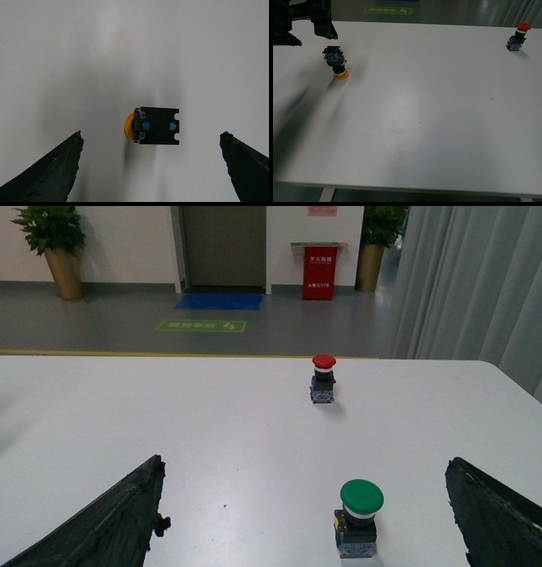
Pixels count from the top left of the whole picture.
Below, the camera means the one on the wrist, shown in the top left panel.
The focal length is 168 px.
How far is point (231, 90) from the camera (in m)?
0.25
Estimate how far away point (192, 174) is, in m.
0.21
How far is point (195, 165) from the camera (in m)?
0.21
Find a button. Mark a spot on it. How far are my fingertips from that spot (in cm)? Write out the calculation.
Where the fingertips would meet: at (149, 138), depth ≈ 10.2 cm
Button: at (157, 125), depth ≈ 13.3 cm
Forward = object depth - fingertip depth = 13.3 - 10.2 = 3.1 cm
Right of the fingertips ≈ 1.0 cm
Down from the fingertips ≈ -0.4 cm
Straight-line distance = √(forward² + right² + down²) = √(3.1² + 1.0² + (-0.4)²) = 3.3 cm
